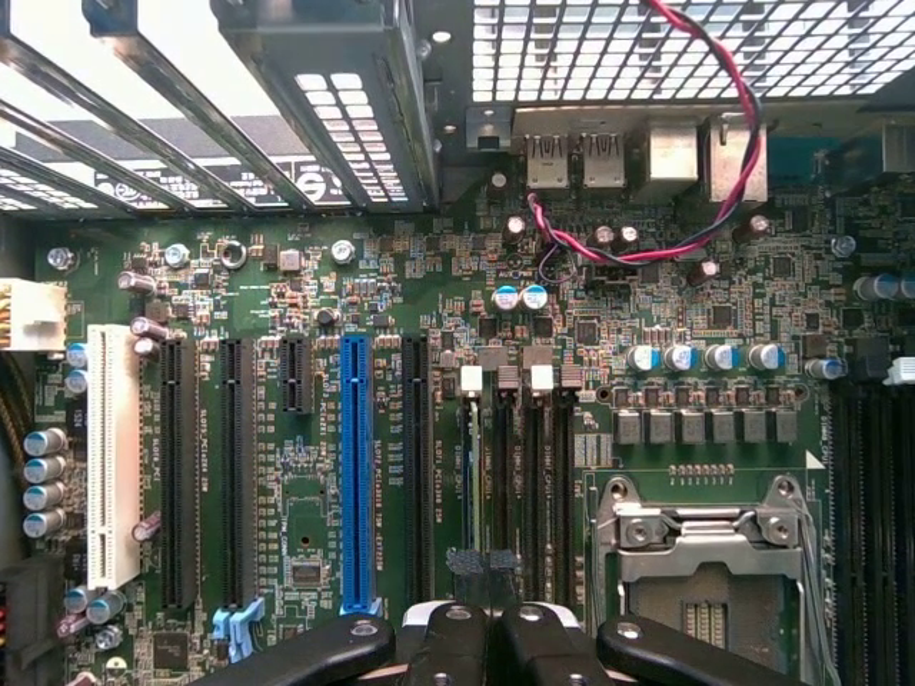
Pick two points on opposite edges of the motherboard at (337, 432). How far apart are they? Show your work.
Real size ≈ 26.6 cm
Edge pixels: (65, 434), (830, 431)
Size in the image = √((830 − 65)² + (434 − 431)²) = 765 px
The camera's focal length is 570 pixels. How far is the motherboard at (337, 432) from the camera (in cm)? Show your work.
Distance from the camera = focal length × real size ÷ size in the image = 570 × 26.6 ÷ 765 = 19.8 cm
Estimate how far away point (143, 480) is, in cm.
19.6
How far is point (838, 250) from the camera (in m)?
0.192
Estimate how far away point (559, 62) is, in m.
0.138
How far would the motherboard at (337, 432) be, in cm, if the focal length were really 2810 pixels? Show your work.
Distance from the camera = focal length × real size ÷ size in the image = 2810 × 26.6 ÷ 765 = 97.7 cm
